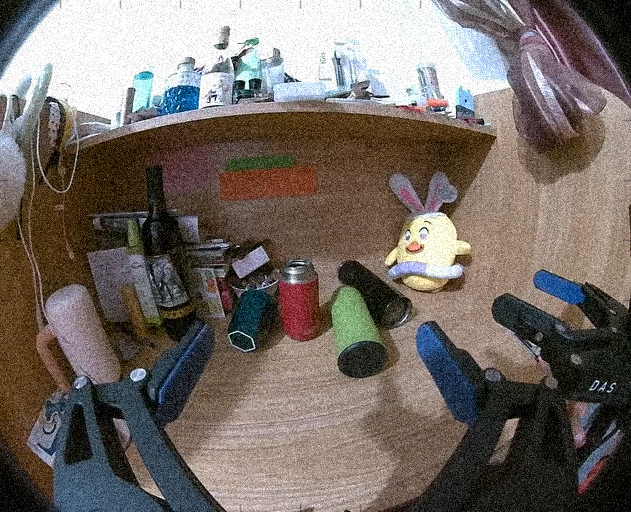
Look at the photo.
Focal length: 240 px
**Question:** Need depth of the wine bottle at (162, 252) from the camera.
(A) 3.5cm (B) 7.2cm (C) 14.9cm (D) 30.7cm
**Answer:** (D) 30.7cm

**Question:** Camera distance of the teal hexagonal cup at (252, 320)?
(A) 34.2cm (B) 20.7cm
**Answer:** (A) 34.2cm

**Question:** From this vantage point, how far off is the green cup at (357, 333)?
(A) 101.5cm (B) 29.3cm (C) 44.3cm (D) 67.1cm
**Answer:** (B) 29.3cm

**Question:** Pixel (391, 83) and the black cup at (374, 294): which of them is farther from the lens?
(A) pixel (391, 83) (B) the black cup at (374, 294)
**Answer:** (A) pixel (391, 83)

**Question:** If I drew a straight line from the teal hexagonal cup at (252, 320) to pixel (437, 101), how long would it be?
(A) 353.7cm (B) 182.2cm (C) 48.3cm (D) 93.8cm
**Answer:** (C) 48.3cm

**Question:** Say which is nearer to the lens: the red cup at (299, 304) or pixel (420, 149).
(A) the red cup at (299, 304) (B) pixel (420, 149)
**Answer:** (A) the red cup at (299, 304)

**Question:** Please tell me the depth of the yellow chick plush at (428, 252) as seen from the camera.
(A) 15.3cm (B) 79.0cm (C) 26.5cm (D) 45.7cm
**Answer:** (D) 45.7cm

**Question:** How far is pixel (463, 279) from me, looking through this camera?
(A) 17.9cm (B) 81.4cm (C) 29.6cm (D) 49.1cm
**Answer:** (D) 49.1cm

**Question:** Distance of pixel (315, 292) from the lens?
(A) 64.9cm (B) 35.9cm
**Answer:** (B) 35.9cm

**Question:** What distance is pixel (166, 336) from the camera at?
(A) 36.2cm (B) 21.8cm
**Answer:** (A) 36.2cm

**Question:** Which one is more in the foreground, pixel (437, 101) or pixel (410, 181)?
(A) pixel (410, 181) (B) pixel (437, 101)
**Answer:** (B) pixel (437, 101)

